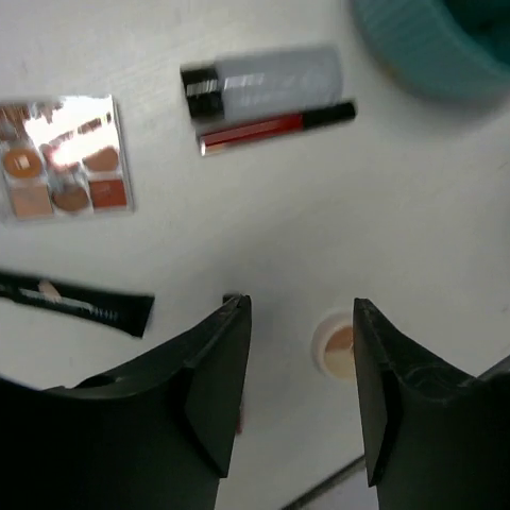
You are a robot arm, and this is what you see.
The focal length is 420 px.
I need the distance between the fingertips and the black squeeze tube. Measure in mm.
Approx. 155 millimetres.
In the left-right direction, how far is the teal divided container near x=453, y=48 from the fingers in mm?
72 millimetres right.
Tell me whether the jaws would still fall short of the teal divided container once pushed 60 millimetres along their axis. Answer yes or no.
Yes.
